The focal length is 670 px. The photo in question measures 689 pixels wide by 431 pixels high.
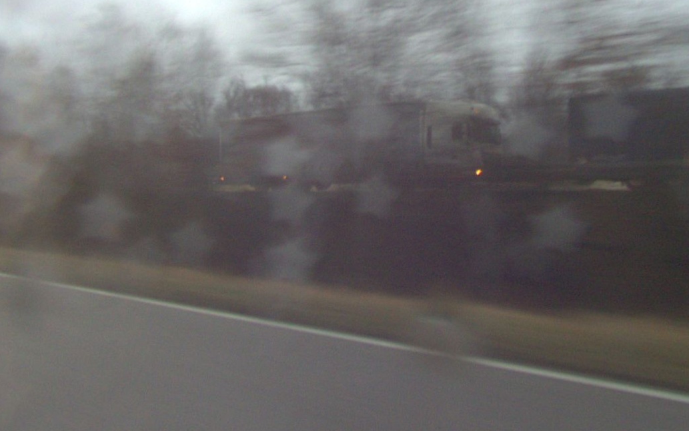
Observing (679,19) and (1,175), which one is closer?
(679,19)

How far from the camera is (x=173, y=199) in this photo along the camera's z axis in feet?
52.4

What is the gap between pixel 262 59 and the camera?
17246 mm

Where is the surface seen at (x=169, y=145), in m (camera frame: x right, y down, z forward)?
(-4.45, -1.74, 16.70)

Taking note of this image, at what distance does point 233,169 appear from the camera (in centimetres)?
1455

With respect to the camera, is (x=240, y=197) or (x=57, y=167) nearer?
(x=240, y=197)

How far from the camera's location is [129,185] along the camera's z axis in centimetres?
1738

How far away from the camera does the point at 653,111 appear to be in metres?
10.3

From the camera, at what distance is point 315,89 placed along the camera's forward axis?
18.2 m

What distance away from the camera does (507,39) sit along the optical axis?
46.2 ft

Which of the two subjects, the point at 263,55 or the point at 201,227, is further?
the point at 263,55

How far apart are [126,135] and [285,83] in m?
4.56

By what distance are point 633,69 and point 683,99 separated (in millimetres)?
1073

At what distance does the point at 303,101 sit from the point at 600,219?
877 cm

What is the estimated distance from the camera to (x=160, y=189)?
17472 mm

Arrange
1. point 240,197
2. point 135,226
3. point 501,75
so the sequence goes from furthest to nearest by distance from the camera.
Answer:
point 135,226
point 240,197
point 501,75

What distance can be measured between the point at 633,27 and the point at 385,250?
5675 millimetres

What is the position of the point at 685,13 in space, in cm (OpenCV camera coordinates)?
(474, -274, 921)

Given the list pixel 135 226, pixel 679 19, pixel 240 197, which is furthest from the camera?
pixel 135 226

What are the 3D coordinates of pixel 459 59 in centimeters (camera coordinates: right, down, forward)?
(243, -321, 1397)

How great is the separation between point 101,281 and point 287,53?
10827 mm

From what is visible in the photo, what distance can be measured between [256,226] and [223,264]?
1.13m

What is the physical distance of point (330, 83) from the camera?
58.8 ft
